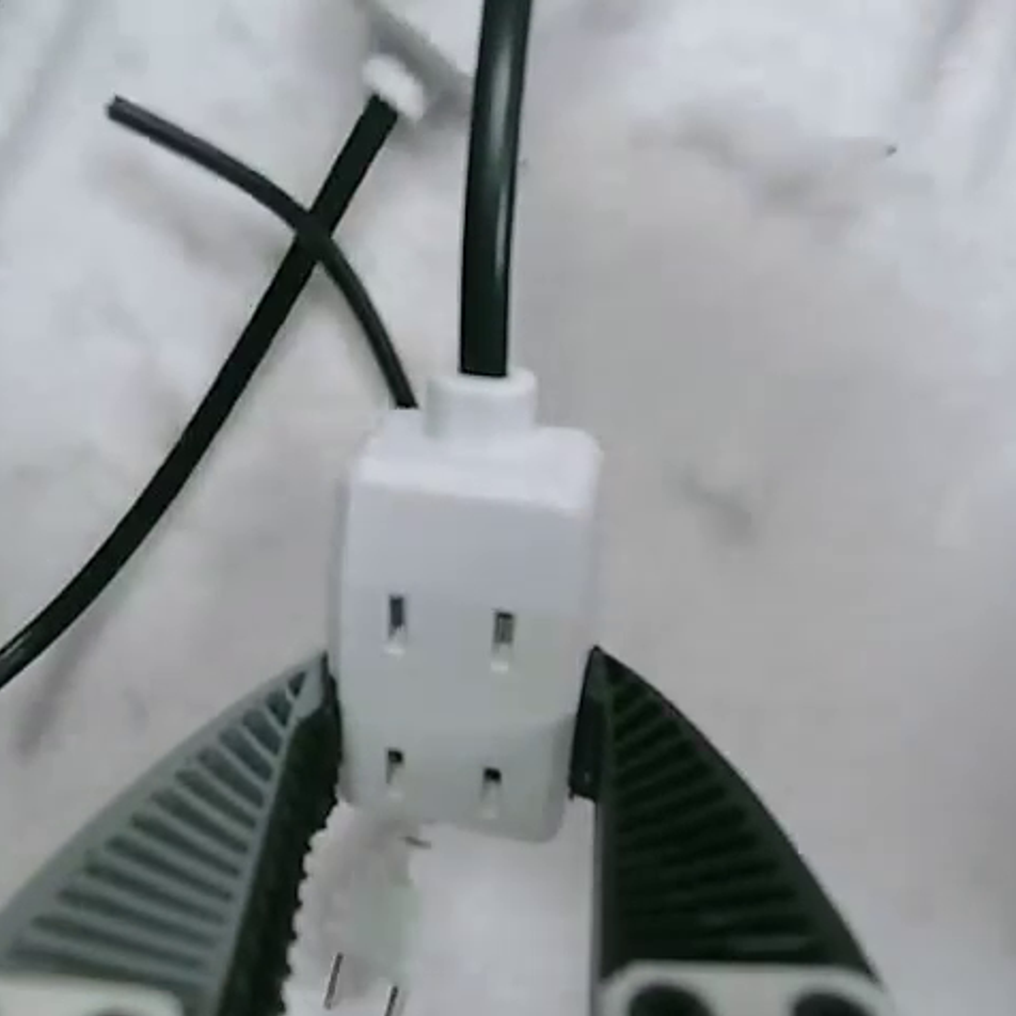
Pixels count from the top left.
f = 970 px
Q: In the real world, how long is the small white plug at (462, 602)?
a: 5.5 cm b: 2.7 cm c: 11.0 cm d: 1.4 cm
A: a: 5.5 cm
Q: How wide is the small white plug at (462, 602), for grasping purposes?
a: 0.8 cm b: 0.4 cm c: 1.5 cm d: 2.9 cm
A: d: 2.9 cm
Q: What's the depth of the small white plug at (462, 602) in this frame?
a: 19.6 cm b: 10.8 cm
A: b: 10.8 cm
